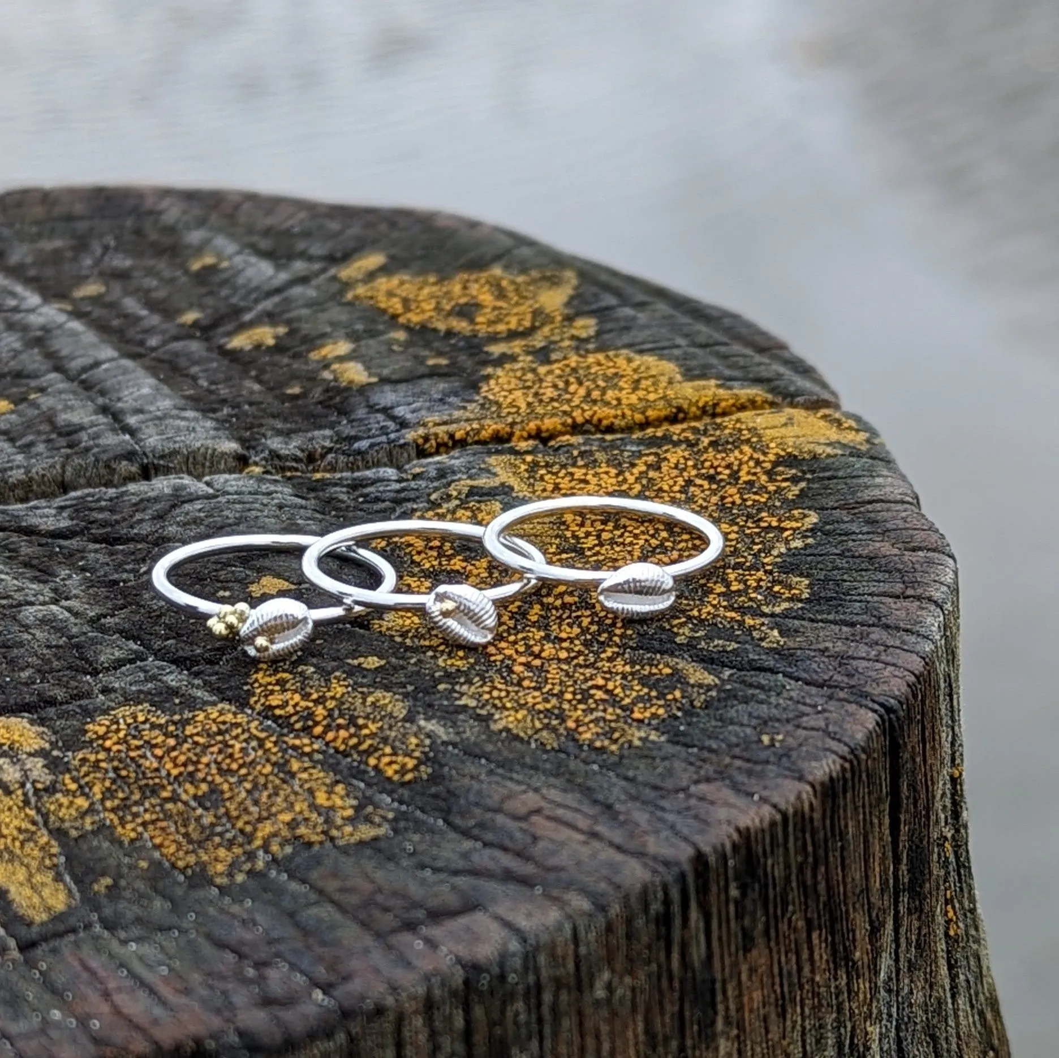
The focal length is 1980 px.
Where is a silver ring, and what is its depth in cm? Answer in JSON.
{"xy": [269, 613], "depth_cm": 16.0}
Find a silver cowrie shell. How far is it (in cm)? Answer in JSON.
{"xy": [637, 591], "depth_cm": 16.3}
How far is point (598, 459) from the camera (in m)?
0.197
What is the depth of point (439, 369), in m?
0.220
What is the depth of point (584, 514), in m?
0.187
